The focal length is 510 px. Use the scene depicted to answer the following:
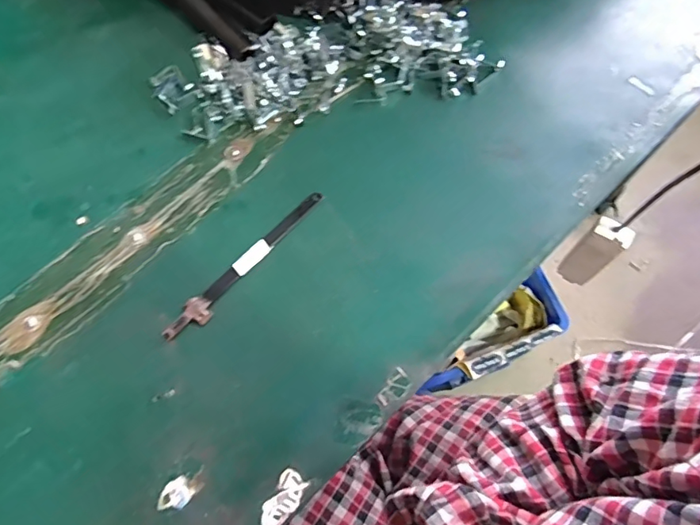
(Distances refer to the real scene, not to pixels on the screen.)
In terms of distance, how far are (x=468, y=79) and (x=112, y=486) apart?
0.463m

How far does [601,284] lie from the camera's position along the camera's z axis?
1.127 m

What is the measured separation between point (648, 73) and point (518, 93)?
12.7 cm

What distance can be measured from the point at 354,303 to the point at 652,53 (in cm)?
39.0

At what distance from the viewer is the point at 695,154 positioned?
1.319 m

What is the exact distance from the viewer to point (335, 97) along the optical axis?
49.0cm

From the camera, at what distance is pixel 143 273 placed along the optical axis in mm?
446

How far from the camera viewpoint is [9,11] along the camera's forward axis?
56.5 cm

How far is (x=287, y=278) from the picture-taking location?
0.435 meters

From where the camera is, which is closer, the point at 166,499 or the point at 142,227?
the point at 166,499

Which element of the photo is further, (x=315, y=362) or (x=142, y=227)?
(x=142, y=227)

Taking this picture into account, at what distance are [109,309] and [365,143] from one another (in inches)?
10.51

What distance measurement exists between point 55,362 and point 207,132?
0.239 meters

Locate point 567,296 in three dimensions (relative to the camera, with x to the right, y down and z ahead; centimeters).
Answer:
(48.8, 7.7, 111.8)

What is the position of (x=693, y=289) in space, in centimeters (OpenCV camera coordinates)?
(77.7, 6.0, 111.4)

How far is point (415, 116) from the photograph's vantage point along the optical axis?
0.478 metres

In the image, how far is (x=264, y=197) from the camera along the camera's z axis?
18.19 inches

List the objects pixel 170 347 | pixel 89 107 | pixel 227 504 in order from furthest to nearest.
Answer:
pixel 89 107 > pixel 170 347 > pixel 227 504

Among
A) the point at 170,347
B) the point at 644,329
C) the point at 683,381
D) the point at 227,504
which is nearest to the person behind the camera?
the point at 683,381

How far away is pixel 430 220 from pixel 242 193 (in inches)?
6.82

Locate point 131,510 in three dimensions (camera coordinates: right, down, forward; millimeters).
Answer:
(-162, 184, 383)

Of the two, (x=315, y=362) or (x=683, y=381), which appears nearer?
(x=683, y=381)

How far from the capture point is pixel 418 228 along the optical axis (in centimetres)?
44.7
